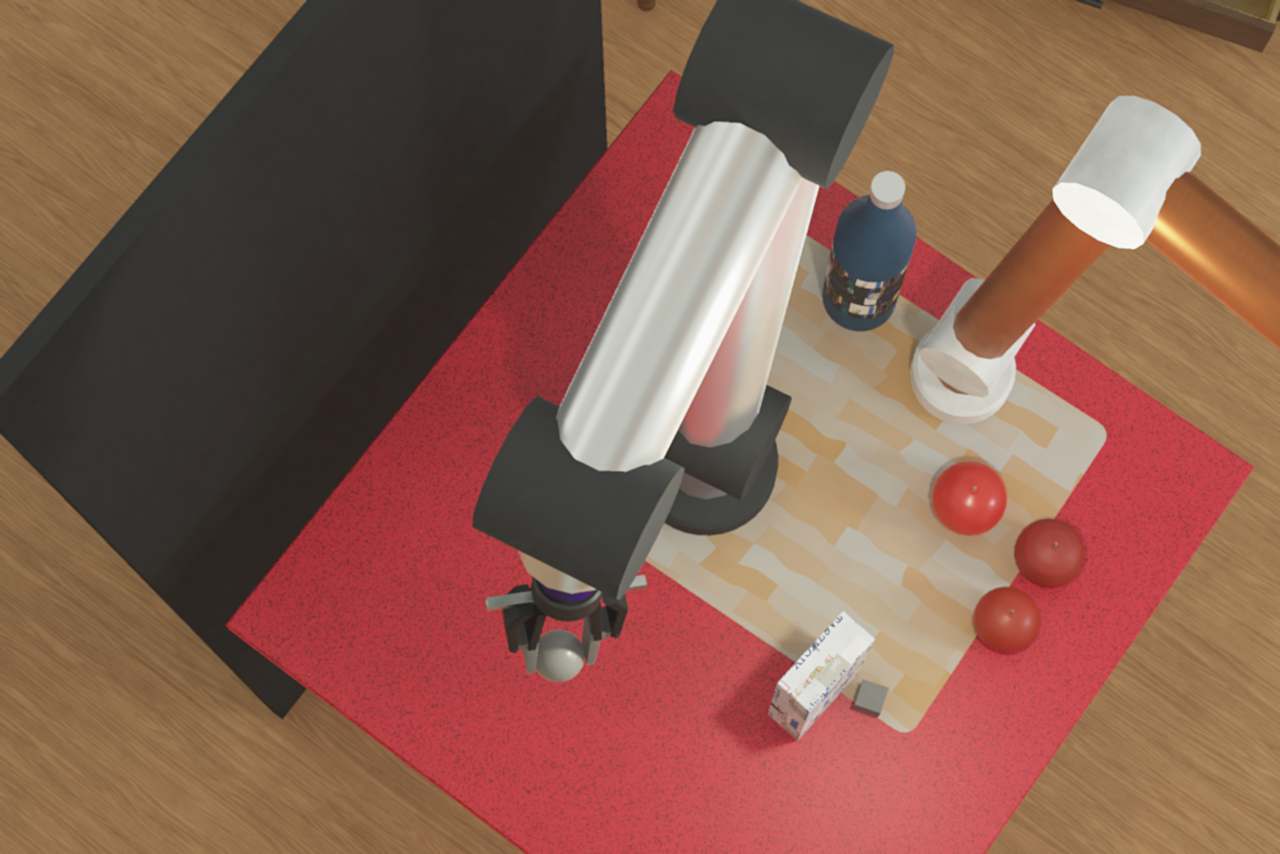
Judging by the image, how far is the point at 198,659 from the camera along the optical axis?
10.707 ft

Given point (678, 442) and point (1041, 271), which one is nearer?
point (1041, 271)

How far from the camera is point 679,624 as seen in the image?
2322 millimetres

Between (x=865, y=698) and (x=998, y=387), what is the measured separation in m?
0.338

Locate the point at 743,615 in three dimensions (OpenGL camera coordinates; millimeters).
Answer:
(101, -185, -2323)

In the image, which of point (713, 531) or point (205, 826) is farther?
point (205, 826)

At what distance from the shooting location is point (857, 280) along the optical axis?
2.261 metres

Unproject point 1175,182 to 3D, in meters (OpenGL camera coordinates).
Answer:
(0.397, 0.181, -1.758)

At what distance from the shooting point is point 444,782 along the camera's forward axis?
7.482 feet

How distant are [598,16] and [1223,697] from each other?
137.9cm

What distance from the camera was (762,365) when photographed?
201.1 centimetres

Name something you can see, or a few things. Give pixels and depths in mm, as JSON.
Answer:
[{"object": "box", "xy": [820, 675], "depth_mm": 2127}, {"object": "cube", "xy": [870, 698], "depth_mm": 2274}]

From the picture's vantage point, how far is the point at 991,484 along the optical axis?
7.520ft

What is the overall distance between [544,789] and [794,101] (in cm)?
91.3

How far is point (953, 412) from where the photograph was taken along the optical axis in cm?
234.4

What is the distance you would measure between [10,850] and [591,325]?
1.308 metres

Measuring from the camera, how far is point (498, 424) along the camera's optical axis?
2378mm

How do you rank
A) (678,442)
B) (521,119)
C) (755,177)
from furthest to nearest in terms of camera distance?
(521,119), (678,442), (755,177)
